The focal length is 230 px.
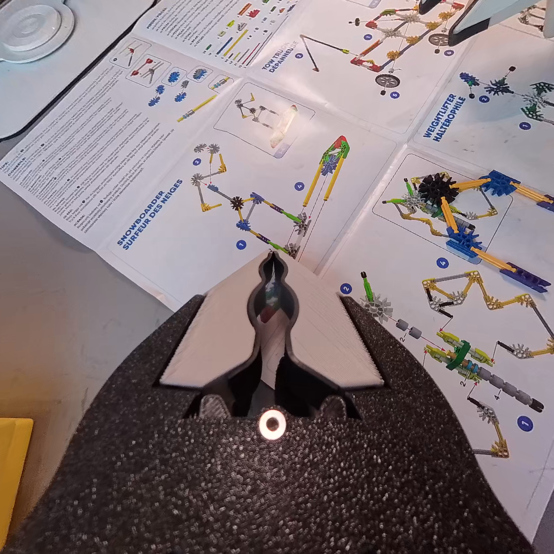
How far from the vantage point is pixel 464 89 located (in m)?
0.17

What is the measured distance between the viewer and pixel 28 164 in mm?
198

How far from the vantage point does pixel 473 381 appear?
123mm

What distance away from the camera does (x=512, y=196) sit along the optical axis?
0.486ft

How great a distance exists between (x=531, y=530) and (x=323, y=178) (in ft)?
0.69

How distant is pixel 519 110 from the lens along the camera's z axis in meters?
0.16

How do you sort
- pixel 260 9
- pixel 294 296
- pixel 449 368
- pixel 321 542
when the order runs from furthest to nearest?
pixel 260 9 → pixel 449 368 → pixel 294 296 → pixel 321 542

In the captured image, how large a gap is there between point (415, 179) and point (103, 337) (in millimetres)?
233

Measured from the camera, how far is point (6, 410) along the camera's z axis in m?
0.14

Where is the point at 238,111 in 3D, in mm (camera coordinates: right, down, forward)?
(-32, -134, 189)

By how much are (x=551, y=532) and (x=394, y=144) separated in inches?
8.76

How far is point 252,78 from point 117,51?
0.14 m

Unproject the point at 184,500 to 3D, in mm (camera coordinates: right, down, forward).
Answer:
(-17, 40, 41)

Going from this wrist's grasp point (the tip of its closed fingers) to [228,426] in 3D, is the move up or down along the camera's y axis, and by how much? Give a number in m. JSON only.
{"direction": "down", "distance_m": 0.048}

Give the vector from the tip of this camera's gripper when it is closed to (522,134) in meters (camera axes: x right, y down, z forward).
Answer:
(0.167, -0.082, 0.005)

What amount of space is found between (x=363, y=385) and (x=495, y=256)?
0.14 meters

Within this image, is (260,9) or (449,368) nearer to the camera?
(449,368)

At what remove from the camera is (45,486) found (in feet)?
0.43

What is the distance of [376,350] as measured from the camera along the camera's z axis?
74 millimetres

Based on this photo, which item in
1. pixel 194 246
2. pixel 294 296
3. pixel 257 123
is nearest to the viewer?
pixel 294 296

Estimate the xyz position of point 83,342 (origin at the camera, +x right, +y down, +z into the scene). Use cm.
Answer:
(-12.6, 4.3, 15.2)

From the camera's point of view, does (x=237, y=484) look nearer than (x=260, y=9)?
Yes

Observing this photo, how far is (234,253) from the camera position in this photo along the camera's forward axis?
157mm

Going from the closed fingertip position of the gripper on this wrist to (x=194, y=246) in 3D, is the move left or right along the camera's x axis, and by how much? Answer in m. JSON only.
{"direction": "left", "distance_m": 0.057}

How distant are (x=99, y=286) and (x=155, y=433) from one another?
0.15m

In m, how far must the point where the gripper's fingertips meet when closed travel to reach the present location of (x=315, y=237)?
0.03
